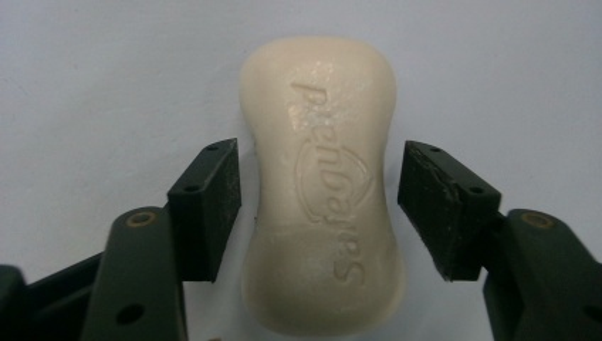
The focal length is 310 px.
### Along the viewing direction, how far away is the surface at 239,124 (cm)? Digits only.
11.7

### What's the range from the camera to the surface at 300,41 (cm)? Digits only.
9.4

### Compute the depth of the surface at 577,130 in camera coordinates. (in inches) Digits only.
5.1

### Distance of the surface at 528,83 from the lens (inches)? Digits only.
5.1

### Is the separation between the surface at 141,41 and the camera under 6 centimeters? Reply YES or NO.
NO

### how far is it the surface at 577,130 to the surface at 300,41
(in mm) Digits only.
124

